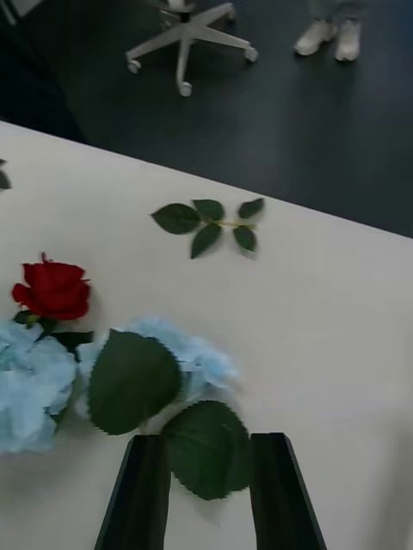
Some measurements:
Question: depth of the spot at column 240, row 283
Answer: Around 0.42 m.

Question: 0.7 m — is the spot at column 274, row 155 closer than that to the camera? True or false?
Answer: False.

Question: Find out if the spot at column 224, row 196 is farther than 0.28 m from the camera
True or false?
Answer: True.

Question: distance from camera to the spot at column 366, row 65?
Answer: Around 1.64 m.

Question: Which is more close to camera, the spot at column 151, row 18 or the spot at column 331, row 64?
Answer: The spot at column 331, row 64.

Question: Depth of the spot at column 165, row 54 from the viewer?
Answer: Around 1.94 m.

